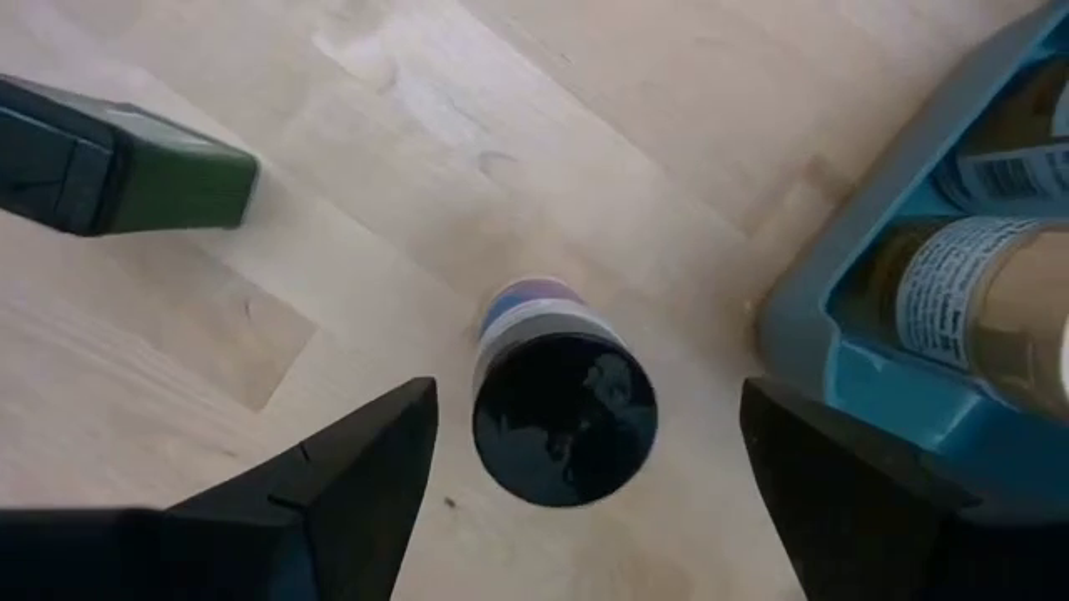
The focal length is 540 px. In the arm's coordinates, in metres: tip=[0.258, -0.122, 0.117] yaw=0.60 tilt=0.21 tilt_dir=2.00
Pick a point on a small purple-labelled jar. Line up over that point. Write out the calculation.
Small purple-labelled jar: pixel (560, 401)
Where the gripper would land: (585, 380)
Offset right in the image ≈ -0.006 m
Offset up in the image ≈ -0.005 m
Image right, in the arm's axes = (cos(yaw), sin(yaw)) = (cos(0.60), sin(0.60)) = (0.825, 0.565)
Image up, in the arm's axes = (-sin(yaw), cos(yaw)) = (-0.565, 0.825)
Move = offset right × image right + offset up × image up = -0.006 × (0.825, 0.565) + (-0.005) × (-0.565, 0.825) = (-0.002, -0.008) m
Target = tip + move = (0.258, -0.122) + (-0.002, -0.008) = (0.256, -0.130) m
Distance to move = √((-0.002)² + (-0.008)²) = 0.008 m
Already lined up (within 0.02 m)? 0.008 < 0.02, so yes
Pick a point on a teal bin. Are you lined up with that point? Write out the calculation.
Teal bin: pixel (805, 328)
Where the gripper would land: (585, 380)
Offset right in the image ≈ 0.086 m
Offset up in the image ≈ -0.003 m
Image right, in the arm's axes = (cos(yaw), sin(yaw)) = (cos(0.60), sin(0.60)) = (0.825, 0.565)
Image up, in the arm's axes = (-sin(yaw), cos(yaw)) = (-0.565, 0.825)
Move = offset right × image right + offset up × image up = 0.086 × (0.825, 0.565) + (-0.003) × (-0.565, 0.825) = (0.073, 0.046) m
Target = tip + move = (0.258, -0.122) + (0.073, 0.046) = (0.331, -0.076) m
Distance to move = √(0.073² + 0.046²) = 0.086 m
Lined up (within 0.02 m)? 0.086 ≥ 0.02, so no
